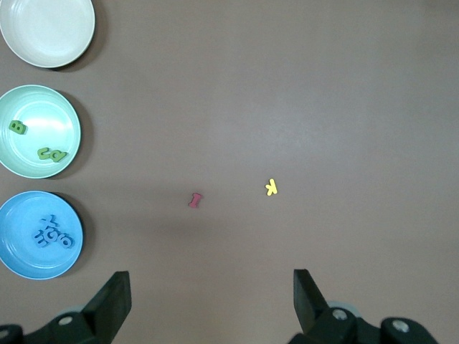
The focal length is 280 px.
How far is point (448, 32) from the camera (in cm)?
57.9
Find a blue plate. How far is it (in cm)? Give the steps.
Position in the image: (40, 226)
Opposite edges: (41, 191), (41, 279)
Size in the image = 279 - 191 = 88 px
Actual size ~ 19.6 cm
Distance from the camera = focal length * actual size / size in the image = 280 * 19.6 / 88 = 62.4 cm
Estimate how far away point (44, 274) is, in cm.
61.4
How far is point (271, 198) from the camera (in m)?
0.611
